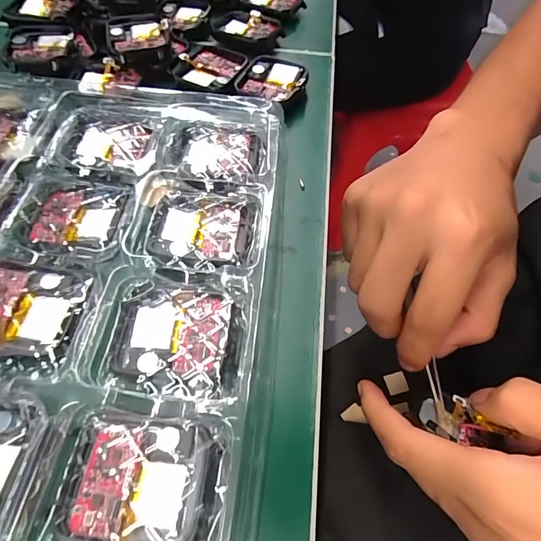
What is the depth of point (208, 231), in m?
0.167
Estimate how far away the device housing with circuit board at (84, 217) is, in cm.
17.3
